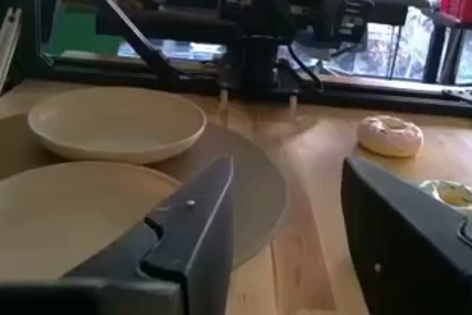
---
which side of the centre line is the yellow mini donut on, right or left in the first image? right
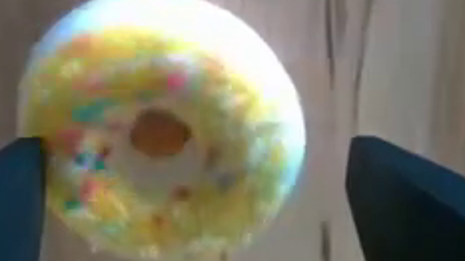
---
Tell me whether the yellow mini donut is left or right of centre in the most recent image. left
